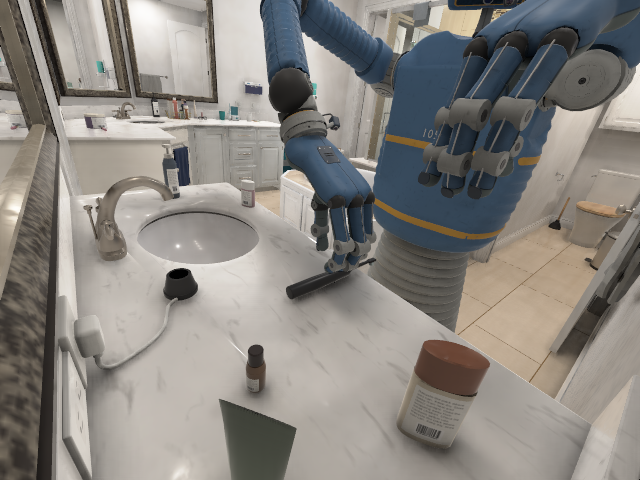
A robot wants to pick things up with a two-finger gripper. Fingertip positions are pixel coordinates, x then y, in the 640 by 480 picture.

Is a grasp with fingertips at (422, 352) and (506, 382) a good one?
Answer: No

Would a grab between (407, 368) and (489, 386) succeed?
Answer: Yes

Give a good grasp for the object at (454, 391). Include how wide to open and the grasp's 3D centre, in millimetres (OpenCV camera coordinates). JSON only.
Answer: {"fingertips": [[407, 361], [489, 388]], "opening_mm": 83, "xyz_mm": [136, 144, 305]}

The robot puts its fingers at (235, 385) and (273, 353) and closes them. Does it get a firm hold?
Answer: Yes

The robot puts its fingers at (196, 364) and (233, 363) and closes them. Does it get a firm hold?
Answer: No

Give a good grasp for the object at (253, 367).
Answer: [[237, 370], [273, 367]]

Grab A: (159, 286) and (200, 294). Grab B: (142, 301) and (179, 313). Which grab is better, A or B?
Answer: A

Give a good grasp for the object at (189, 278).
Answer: [[162, 284], [196, 296]]

